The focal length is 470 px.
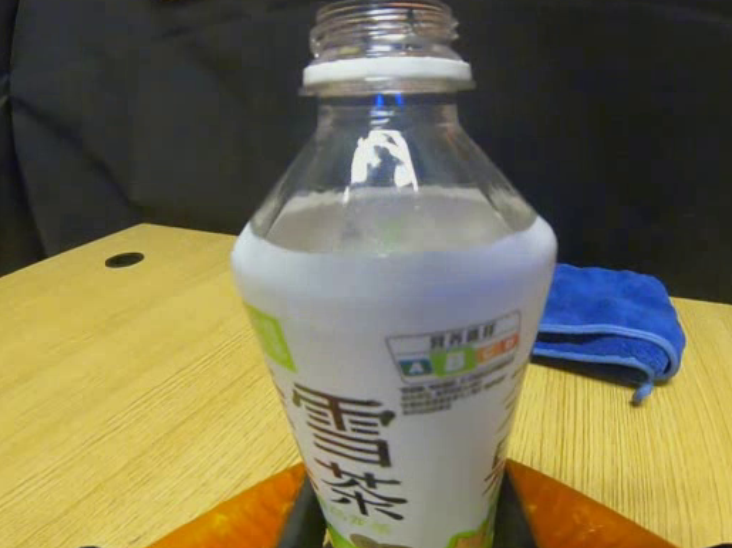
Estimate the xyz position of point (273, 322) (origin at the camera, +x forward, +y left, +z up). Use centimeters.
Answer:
(7.5, 1.5, -0.9)

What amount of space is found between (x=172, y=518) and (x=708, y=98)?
0.463 metres

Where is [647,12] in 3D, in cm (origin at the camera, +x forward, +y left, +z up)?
(24.4, -20.7, 22.8)

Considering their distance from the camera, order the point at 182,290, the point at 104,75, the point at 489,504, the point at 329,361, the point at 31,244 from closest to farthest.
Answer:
the point at 329,361 < the point at 489,504 < the point at 182,290 < the point at 104,75 < the point at 31,244

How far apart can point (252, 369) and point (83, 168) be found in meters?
0.613

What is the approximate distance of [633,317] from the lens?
27.2 centimetres

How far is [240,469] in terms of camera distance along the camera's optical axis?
0.212 m

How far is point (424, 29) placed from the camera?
0.074m

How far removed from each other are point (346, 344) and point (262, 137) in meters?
0.474

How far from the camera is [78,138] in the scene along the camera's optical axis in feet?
2.072

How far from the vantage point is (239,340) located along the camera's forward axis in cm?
33.4

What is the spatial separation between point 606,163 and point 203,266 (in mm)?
414

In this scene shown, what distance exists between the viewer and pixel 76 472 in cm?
20.5

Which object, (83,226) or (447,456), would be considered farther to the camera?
(83,226)

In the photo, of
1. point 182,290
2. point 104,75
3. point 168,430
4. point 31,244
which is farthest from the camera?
point 31,244

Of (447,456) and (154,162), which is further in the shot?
(154,162)

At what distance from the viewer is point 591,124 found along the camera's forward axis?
0.317 m

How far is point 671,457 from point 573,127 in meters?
0.284

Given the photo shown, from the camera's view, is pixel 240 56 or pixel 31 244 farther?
pixel 31 244

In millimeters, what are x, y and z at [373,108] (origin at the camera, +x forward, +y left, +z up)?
(78, -1, 34)

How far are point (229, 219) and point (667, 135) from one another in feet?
1.643

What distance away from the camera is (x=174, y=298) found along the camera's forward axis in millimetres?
415

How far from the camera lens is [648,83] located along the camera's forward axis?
0.276 metres
